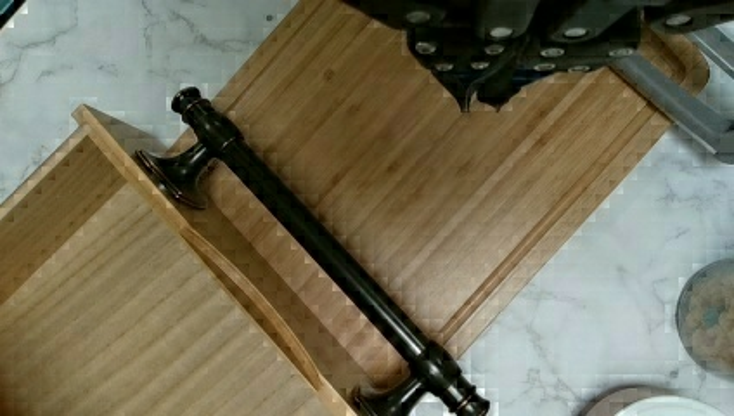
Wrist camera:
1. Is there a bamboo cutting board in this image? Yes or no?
Yes.
